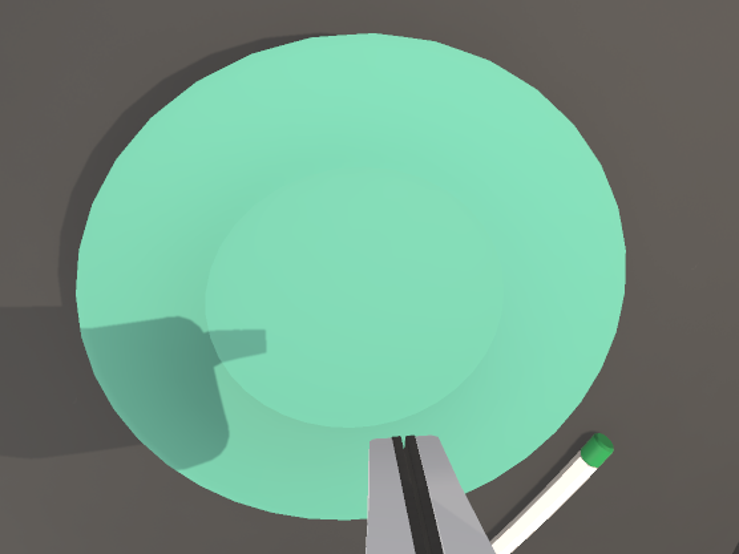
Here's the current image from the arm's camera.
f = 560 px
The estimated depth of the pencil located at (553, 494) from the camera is 0.197 m.
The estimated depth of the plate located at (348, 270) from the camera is 0.148 m.
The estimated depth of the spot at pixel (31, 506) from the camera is 0.188 m.
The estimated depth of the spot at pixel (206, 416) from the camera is 0.158 m.
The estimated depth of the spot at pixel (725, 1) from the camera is 0.126 m.
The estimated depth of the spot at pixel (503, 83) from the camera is 0.117 m.
